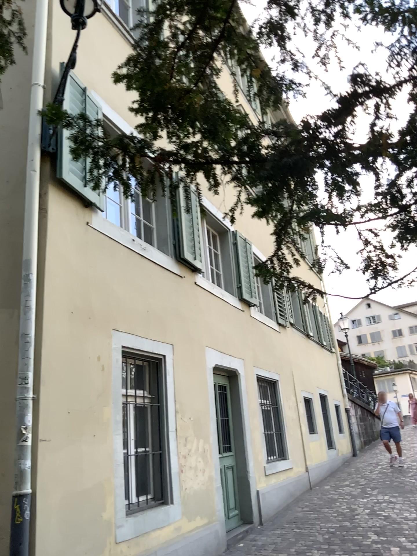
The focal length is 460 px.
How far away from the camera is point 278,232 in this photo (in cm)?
196

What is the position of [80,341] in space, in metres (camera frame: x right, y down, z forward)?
(-1.06, 0.53, 3.81)

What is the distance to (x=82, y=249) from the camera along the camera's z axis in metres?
4.09

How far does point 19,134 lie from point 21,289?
1.32 m

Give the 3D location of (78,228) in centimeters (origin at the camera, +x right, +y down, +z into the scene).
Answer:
(-116, -43, 409)

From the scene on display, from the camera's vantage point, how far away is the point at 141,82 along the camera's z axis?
182 centimetres

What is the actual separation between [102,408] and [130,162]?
8.69 ft

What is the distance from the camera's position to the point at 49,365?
3.39 meters

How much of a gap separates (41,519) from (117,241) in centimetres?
253

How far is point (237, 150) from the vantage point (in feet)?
5.63

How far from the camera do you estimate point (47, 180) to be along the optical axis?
3.76 m

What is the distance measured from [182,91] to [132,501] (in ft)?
11.6

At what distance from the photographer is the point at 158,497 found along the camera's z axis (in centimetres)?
454

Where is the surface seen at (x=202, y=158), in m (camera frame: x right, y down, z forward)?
(-0.03, -0.46, 1.82)

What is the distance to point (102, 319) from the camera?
415cm

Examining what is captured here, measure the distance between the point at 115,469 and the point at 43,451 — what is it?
866 mm

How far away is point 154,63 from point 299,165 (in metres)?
1.24

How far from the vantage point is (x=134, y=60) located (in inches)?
70.1
